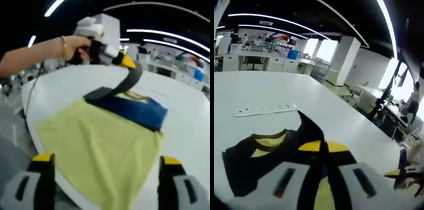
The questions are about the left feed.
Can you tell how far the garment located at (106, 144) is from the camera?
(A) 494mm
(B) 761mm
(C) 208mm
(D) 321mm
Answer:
C
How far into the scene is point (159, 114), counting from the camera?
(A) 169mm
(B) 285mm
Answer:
B
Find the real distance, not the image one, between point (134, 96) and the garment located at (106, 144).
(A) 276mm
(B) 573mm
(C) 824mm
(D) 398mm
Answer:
A
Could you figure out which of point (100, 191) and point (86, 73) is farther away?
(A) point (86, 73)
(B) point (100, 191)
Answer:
A
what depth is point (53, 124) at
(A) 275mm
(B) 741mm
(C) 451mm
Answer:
A
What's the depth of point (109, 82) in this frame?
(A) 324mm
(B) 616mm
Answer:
B
